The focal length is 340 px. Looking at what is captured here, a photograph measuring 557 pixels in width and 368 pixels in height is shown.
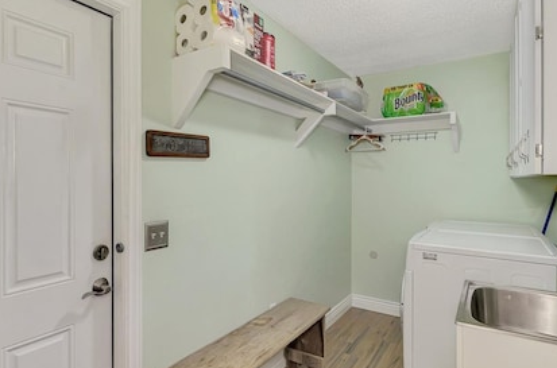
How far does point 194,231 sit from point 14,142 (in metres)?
0.87

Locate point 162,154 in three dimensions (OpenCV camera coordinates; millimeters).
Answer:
(-526, -133, 1465)

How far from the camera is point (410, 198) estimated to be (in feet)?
11.2

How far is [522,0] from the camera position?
5.74 ft

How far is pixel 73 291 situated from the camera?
1.24 m

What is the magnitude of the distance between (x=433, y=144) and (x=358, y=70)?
1029 mm

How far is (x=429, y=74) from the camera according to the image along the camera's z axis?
10.9 ft

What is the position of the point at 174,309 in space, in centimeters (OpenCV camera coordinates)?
(-50, 59, 158)

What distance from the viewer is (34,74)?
110cm

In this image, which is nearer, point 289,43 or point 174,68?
point 174,68

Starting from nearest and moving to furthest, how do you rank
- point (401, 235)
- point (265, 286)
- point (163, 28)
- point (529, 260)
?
point (163, 28), point (529, 260), point (265, 286), point (401, 235)

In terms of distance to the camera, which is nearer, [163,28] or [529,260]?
[163,28]

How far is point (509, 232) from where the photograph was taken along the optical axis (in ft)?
8.49

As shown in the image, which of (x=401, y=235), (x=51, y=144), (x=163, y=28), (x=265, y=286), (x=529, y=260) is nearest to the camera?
(x=51, y=144)

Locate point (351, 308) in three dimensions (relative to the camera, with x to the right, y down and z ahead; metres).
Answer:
(0.73, 1.28, 3.61)

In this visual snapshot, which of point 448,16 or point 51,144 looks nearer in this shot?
point 51,144

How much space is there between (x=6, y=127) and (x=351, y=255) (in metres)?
3.26

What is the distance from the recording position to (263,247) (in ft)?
7.39

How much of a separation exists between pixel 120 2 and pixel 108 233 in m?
0.94

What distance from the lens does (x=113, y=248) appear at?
1.36m

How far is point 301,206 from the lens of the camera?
2.72 m

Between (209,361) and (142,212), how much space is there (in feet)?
2.65

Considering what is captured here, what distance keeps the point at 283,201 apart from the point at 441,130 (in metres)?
1.76
